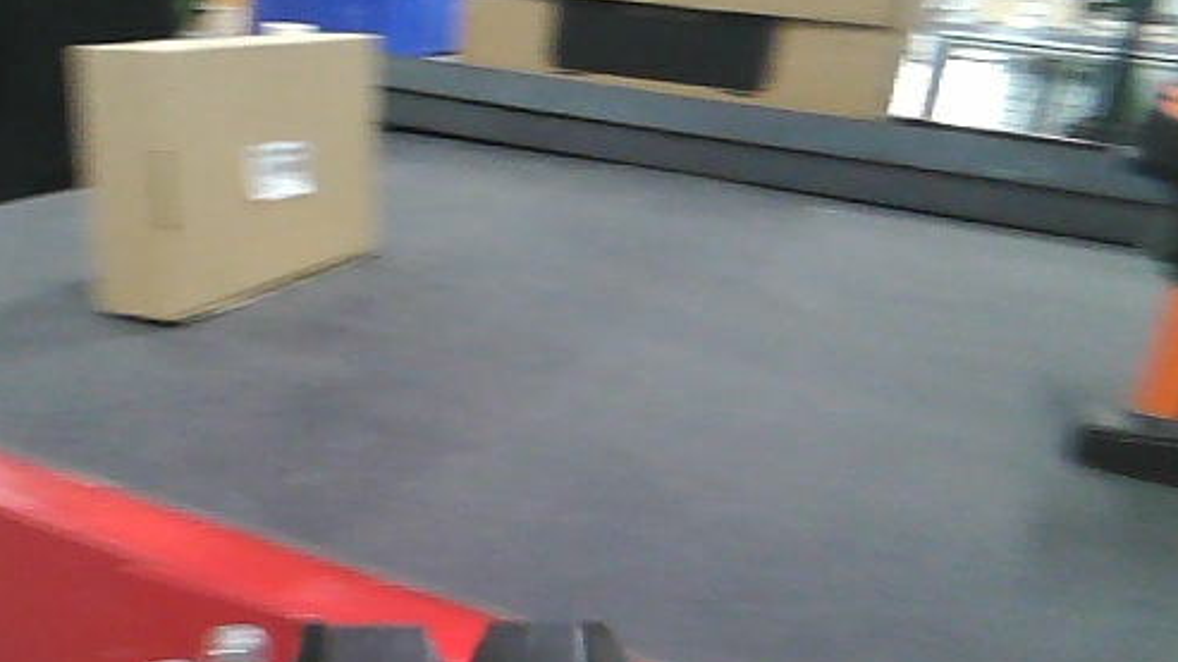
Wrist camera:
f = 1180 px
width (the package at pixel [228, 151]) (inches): 6.2
